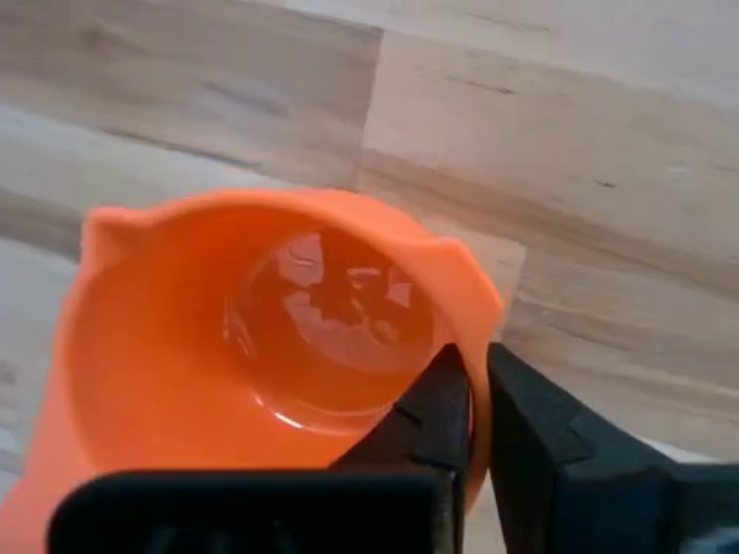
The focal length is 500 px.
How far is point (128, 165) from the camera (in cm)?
15.0
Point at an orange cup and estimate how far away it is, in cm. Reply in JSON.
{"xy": [268, 305], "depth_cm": 13.7}
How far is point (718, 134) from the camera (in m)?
0.117
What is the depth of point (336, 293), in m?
0.137
